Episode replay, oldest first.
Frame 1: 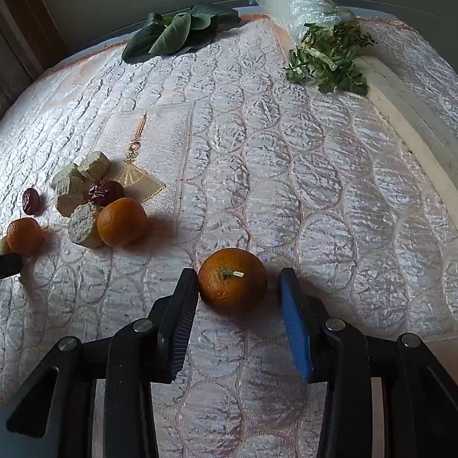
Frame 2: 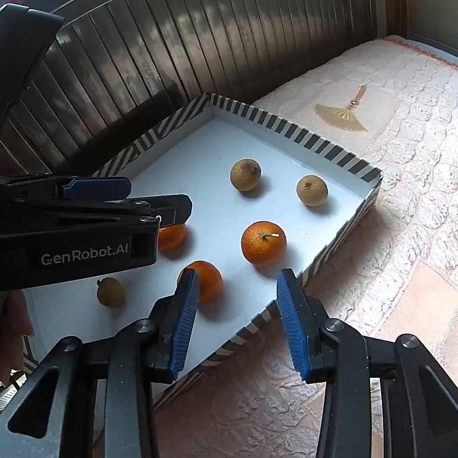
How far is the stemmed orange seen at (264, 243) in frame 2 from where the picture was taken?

0.163 m

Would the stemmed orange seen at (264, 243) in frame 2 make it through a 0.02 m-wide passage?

no

